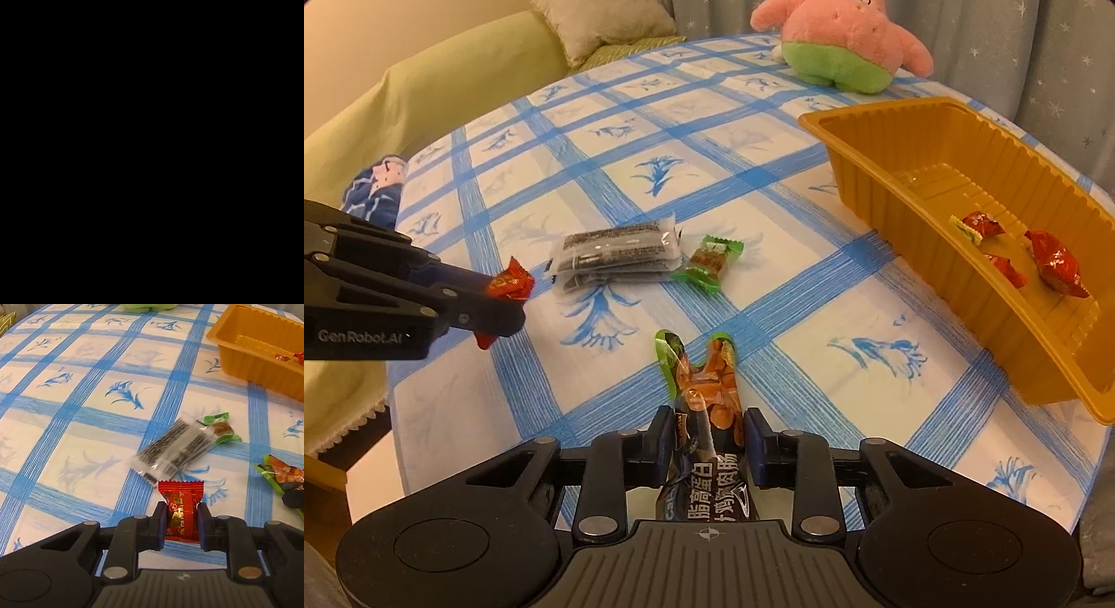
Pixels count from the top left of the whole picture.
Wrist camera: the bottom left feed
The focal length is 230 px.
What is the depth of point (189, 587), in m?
0.06
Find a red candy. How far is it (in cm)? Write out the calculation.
Location: (181, 510)
Endpoints: (180, 541), (181, 481)
Span in the image = √((181 − 180)² + (541 − 481)²) = 60 px
Physical span ≈ 4.1 cm
Depth = focal length × physical span ÷ span in the image = 230 × 4.1 ÷ 60 = 15.7 cm
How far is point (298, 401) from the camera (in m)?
0.32
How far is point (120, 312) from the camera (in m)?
0.46
